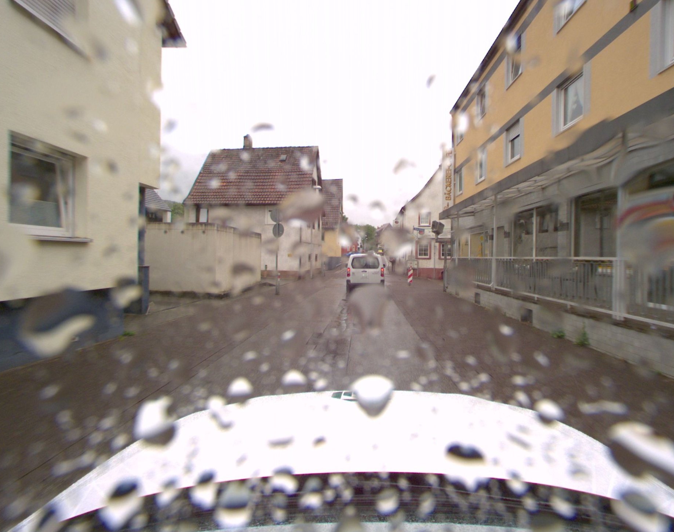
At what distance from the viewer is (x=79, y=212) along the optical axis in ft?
18.7

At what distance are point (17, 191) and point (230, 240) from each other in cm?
944

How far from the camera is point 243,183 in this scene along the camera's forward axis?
2603 cm

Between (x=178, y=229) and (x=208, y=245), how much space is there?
1.11 metres

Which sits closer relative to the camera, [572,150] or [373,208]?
[572,150]

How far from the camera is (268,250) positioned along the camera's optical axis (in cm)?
2463

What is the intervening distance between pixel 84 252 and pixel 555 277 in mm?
8196

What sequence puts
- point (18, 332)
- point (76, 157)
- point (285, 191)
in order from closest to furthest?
point (18, 332), point (76, 157), point (285, 191)

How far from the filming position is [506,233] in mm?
12563

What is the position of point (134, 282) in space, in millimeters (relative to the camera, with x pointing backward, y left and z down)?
(-6738, 3694, 279)

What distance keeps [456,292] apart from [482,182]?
493cm

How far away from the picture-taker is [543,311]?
6997 mm

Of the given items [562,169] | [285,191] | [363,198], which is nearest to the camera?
[562,169]

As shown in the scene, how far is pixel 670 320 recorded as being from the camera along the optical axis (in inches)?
194

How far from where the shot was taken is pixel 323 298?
13866 mm

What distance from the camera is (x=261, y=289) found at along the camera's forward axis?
16.7 metres

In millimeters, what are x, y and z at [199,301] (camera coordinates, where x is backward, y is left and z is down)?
(-12020, 4498, 1129)

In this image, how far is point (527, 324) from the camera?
7691mm

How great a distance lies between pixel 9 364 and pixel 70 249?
1.62 metres

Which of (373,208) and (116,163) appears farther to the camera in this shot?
(373,208)

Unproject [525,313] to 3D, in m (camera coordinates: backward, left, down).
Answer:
(-8.03, -4.38, 1.08)

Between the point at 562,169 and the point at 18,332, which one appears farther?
the point at 562,169

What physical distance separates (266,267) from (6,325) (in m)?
20.2
